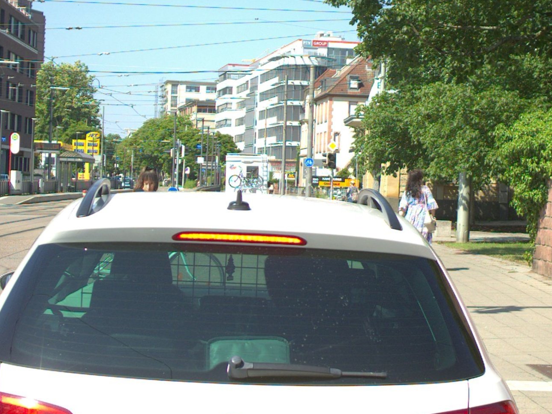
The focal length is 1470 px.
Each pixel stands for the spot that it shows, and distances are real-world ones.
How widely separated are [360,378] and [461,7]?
22.2 m

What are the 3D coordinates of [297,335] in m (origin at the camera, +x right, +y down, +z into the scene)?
(0.05, 0.31, 3.61)

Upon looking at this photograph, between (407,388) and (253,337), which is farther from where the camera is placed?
(253,337)

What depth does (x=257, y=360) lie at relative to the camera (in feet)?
12.4

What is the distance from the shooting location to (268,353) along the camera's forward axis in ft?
12.4

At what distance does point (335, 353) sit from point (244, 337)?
26 cm

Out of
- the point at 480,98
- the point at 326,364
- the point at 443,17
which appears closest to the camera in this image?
the point at 326,364

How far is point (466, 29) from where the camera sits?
29.0 meters

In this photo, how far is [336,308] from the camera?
12.5 feet

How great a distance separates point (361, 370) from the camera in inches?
147

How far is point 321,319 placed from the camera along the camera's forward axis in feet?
12.8

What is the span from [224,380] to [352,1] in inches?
962

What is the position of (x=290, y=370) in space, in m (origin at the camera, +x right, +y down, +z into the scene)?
(0.04, 0.42, 3.79)

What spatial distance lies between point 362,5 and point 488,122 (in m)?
14.4

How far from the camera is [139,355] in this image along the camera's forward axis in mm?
3840

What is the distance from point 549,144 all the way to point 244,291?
18.4m

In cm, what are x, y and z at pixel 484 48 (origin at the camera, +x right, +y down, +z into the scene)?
(419, -315, 2947)

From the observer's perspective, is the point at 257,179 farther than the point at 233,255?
Yes

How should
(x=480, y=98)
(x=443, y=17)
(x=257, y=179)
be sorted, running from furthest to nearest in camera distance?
(x=257, y=179)
(x=480, y=98)
(x=443, y=17)

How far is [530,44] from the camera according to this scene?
107 feet

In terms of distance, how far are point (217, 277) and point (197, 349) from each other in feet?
0.64

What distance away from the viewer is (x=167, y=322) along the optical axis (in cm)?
378

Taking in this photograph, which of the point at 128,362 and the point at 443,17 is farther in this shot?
the point at 443,17
